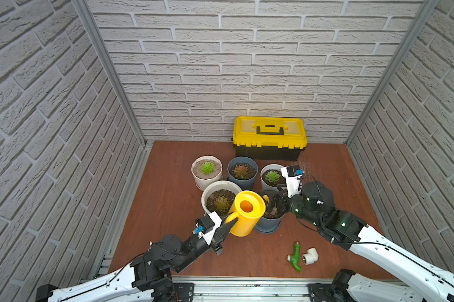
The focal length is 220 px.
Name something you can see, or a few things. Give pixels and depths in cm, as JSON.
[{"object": "cream faceted pot clay soil", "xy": [206, 170], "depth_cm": 95.2}, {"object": "bright green succulent cream pot", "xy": [207, 167], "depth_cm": 95.6}, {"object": "green succulent small white pot", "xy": [272, 176], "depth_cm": 95.1}, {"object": "yellow black toolbox", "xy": [266, 138], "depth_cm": 101.9}, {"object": "reddish succulent back blue pot", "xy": [240, 171], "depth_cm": 96.6}]
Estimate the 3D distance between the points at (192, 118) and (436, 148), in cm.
101.1
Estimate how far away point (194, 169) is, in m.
0.978
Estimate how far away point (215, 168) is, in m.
0.979
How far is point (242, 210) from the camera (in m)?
0.603
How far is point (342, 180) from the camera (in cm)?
108.3
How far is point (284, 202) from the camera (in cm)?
62.9
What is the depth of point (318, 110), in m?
1.107
